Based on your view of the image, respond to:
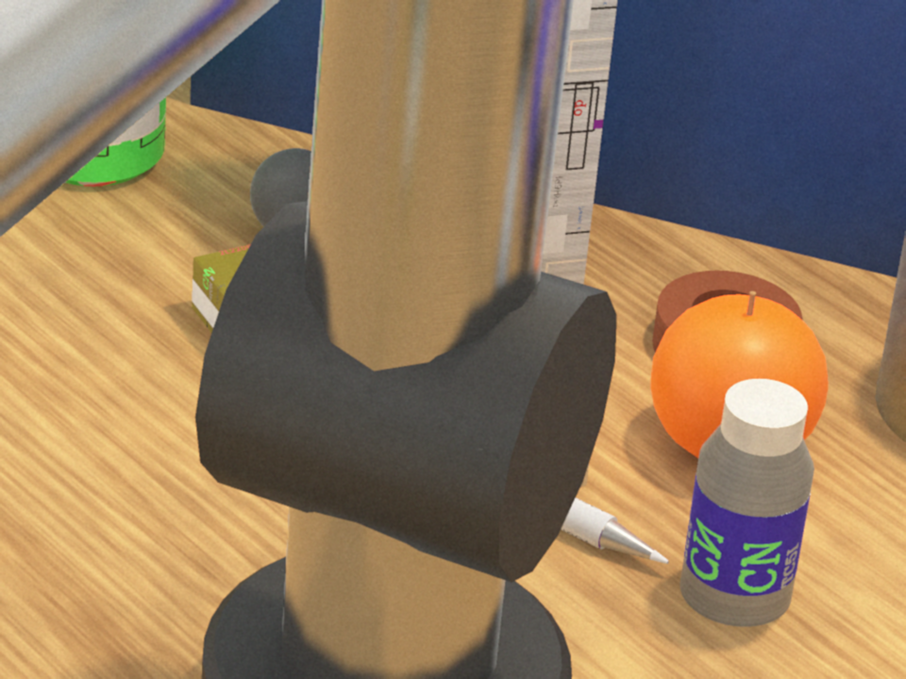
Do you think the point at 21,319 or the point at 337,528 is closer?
the point at 337,528

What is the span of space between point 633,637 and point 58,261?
12.90 inches

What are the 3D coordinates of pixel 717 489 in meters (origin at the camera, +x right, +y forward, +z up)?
(0.097, 1.130, -0.055)

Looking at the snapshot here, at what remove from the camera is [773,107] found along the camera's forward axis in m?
1.338

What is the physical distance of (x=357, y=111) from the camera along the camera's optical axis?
3.042 ft

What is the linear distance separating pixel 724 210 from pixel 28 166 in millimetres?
720

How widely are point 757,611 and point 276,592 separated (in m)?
0.185

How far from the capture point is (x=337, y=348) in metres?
0.974

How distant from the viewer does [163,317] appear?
1.297 m

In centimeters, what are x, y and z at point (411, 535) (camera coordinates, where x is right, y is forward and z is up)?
(-1.3, 98.9, -6.3)

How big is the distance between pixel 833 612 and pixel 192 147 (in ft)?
1.322

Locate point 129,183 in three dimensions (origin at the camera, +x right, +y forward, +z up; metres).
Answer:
(-0.144, 1.380, 0.070)

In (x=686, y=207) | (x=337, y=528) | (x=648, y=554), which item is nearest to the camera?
(x=337, y=528)

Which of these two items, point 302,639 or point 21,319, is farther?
point 21,319

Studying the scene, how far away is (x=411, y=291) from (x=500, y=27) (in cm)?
9.4

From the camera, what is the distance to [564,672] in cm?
107.9

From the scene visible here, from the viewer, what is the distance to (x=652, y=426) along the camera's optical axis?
49.55 inches

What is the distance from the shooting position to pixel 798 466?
112.8cm

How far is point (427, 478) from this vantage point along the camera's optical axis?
96.8 cm

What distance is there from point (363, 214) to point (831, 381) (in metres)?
0.401

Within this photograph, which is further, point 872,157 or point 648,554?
point 872,157

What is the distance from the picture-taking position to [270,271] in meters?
0.988

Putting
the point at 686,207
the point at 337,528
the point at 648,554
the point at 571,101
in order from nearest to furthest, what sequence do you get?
the point at 337,528 < the point at 648,554 < the point at 571,101 < the point at 686,207
